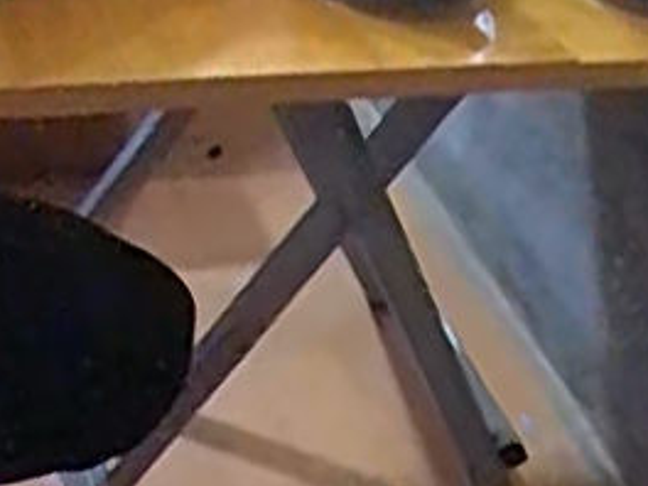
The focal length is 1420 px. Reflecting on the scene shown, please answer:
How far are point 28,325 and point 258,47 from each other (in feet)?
0.650

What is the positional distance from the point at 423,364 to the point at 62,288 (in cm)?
45.1

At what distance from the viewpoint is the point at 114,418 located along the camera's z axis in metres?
0.852

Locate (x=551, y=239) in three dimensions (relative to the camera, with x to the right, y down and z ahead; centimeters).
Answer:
(22.0, -0.4, 140.0)

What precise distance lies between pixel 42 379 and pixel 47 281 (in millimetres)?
97

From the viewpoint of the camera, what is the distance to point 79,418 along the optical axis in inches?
33.34

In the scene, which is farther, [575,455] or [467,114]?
[467,114]

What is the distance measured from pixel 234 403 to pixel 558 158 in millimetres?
408

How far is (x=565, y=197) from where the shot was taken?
1.363 meters

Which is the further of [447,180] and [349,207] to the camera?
[447,180]

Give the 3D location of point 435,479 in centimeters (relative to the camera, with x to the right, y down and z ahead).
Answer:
(8.8, 18.7, 113.1)

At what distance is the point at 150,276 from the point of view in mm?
768

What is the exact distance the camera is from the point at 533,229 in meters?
1.405

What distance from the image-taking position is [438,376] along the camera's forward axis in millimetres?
1126

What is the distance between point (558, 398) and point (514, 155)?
0.828 feet

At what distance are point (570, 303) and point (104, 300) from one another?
28.91 inches

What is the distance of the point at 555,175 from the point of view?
1362mm

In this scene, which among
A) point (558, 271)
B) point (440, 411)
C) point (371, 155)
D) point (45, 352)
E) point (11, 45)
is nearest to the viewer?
point (11, 45)

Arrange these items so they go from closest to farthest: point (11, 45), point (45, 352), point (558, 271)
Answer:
1. point (11, 45)
2. point (45, 352)
3. point (558, 271)

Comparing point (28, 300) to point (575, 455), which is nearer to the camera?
point (28, 300)

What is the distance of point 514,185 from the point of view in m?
1.393

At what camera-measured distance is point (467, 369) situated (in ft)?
3.621

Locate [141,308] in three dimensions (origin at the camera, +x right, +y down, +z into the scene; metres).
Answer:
(-0.102, 0.036, 0.785)
